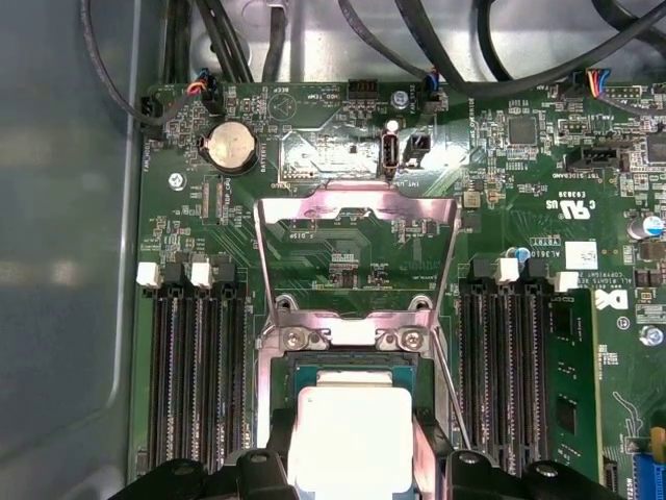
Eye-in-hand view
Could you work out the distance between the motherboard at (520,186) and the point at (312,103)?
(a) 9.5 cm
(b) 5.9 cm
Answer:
a
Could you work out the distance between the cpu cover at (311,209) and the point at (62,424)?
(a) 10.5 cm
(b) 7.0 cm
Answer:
a
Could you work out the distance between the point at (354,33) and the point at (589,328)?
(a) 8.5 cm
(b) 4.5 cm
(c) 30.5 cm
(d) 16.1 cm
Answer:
d
